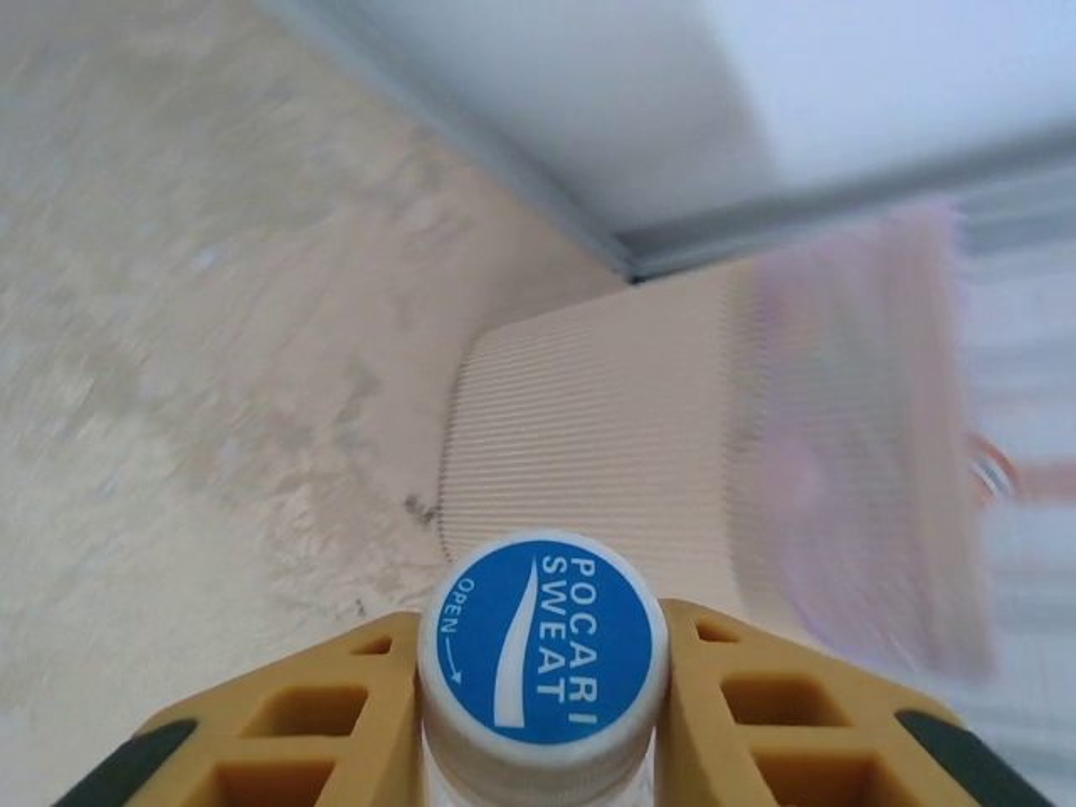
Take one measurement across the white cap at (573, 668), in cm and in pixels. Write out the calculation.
True size ≈ 2.8 cm
Edges: (419, 668), (666, 668)
Apparent size = 666 − 419 = 247 px
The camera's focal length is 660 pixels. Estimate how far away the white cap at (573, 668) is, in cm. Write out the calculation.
Depth = focal length × true size ÷ apparent size = 660 × 2.8 ÷ 247 = 7.5 cm
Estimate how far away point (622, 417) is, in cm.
36.5
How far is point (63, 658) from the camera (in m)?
0.25
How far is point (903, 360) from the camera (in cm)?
28.3
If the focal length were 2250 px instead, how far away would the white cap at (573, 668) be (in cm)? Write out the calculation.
Depth = focal length × true size ÷ apparent size = 2250 × 2.8 ÷ 247 = 25.5 cm
